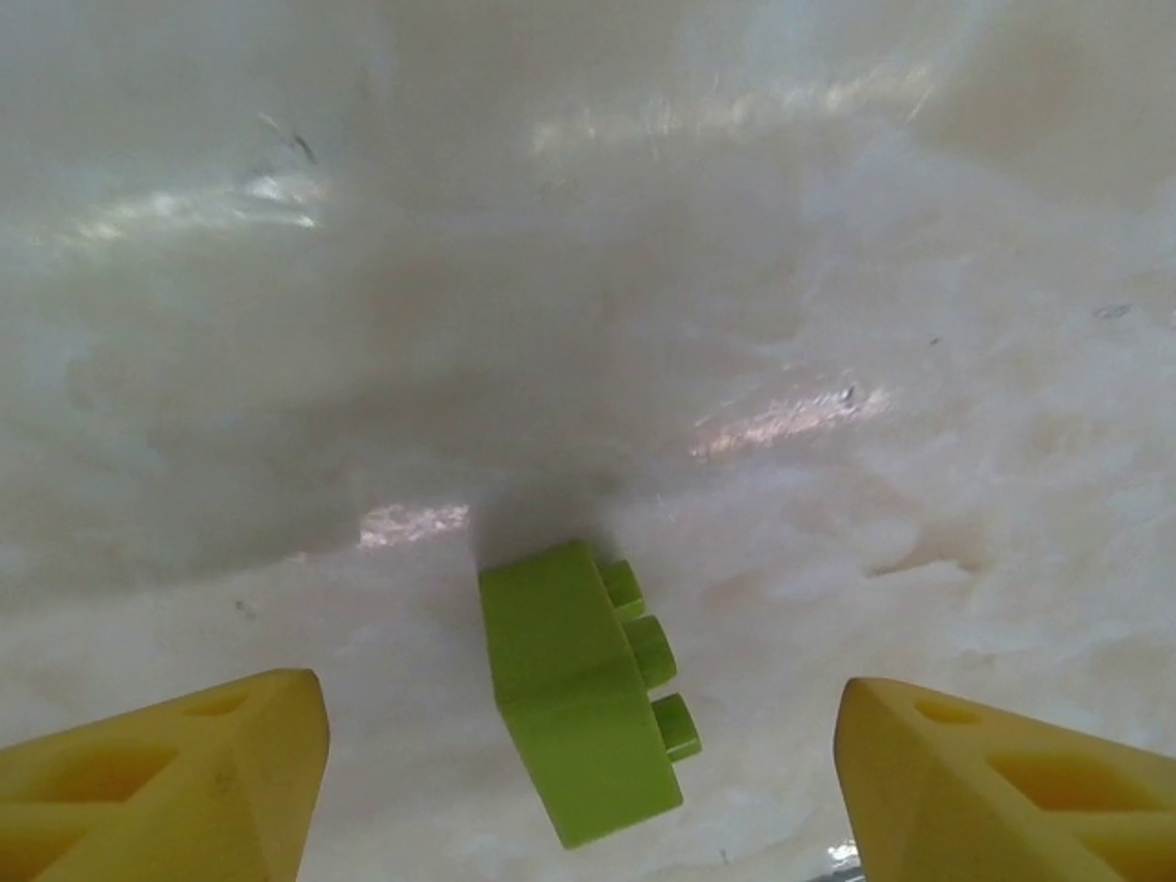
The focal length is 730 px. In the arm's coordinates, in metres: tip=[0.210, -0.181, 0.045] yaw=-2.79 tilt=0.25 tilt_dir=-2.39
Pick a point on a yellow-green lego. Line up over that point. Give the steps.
Yellow-green lego: pixel (579, 699)
Spot straight below the gripper: (578, 700)
Error right in the image: about 0.000 m
Error up in the image: about 0.001 m
Image right, in the arm's axes = (cos(yaw), sin(yaw)) = (cos(-2.79), sin(-2.79)) = (-0.939, -0.344)
Image up, in the arm's axes = (-sin(yaw), cos(yaw)) = (0.344, -0.939)
Move = error right * image right + error up * image up = 0.000 * (-0.939, -0.344) + 0.001 * (0.344, -0.939) = (0.000, -0.001) m
Target = tip + move = (0.210, -0.181) + (0.000, -0.001) = (0.210, -0.182) m
Distance to move = sqrt(0.000^2 + (-0.001)^2) = 0.001 m
Lined up to begin with (within 0.02 m)? 0.001 < 0.02, so yes
